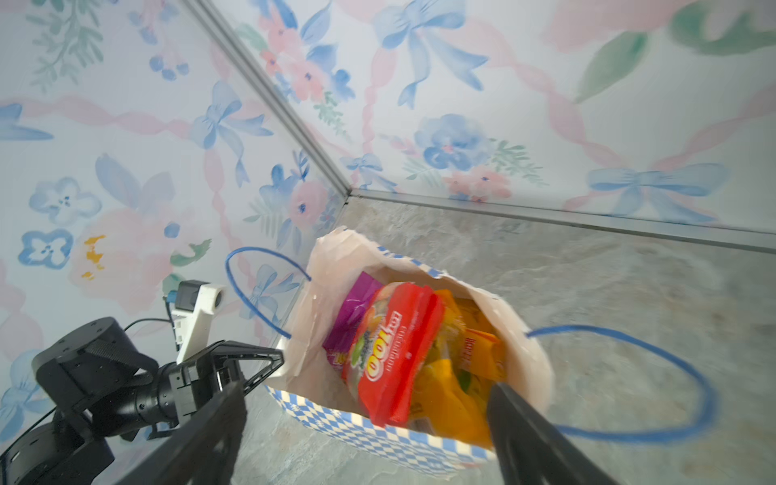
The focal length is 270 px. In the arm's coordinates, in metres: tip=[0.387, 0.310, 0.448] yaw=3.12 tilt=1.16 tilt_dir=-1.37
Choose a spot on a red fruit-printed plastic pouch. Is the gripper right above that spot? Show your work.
Red fruit-printed plastic pouch: pixel (402, 319)
Going straight down, the gripper lands at: (506, 447)
Gap right in the image: about -0.050 m
Gap up in the image: about 0.097 m
Image right, in the arm's axes = (cos(yaw), sin(yaw)) = (cos(3.12), sin(3.12)) = (-1.000, 0.022)
Image up, in the arm's axes = (-sin(yaw), cos(yaw)) = (-0.022, -1.000)
Move = gap right * image right + gap up * image up = -0.050 * (-1.000, 0.022) + 0.097 * (-0.022, -1.000) = (0.048, -0.098) m
Target = tip + move = (0.387, 0.310) + (0.048, -0.098) = (0.435, 0.212) m
Length of the move = sqrt(0.048^2 + (-0.098)^2) = 0.109 m
Lined up (within 0.02 m)? 0.109 >= 0.02, so no
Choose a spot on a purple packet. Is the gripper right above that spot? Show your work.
Purple packet: pixel (357, 302)
Going straight down, the gripper lands at: (506, 447)
Gap right in the image: about -0.161 m
Gap up in the image: about 0.177 m
Image right, in the arm's axes = (cos(yaw), sin(yaw)) = (cos(3.12), sin(3.12)) = (-1.000, 0.022)
Image up, in the arm's axes = (-sin(yaw), cos(yaw)) = (-0.022, -1.000)
Move = gap right * image right + gap up * image up = -0.161 * (-1.000, 0.022) + 0.177 * (-0.022, -1.000) = (0.157, -0.181) m
Target = tip + move = (0.387, 0.310) + (0.157, -0.181) = (0.544, 0.129) m
Length of the move = sqrt(0.157^2 + (-0.181)^2) = 0.240 m
Lined up (within 0.02 m)? 0.240 >= 0.02, so no
